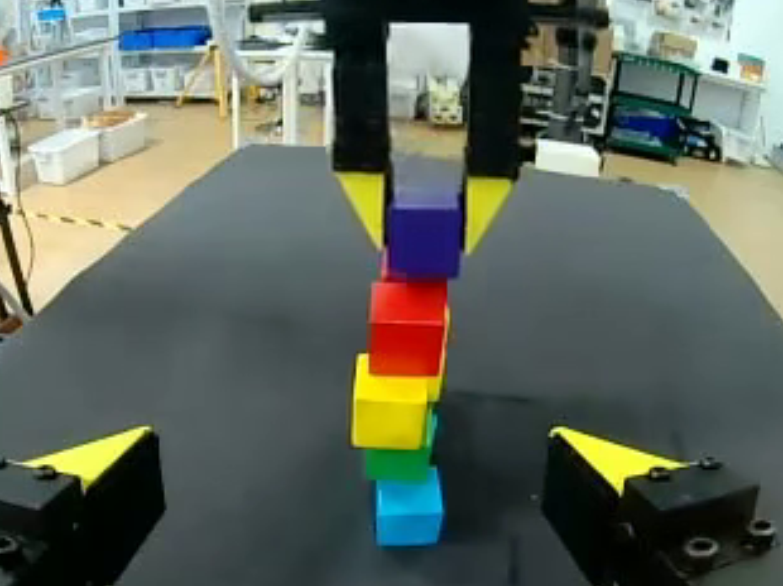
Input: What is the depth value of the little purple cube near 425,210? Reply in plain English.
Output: Somewhere near 20.9 centimeters.
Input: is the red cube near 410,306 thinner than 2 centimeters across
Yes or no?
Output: no
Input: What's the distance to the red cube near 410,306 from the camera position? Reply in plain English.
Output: Somewhere near 21.9 centimeters.
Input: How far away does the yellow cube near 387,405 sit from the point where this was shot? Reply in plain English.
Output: About 21.1 centimeters from the camera.
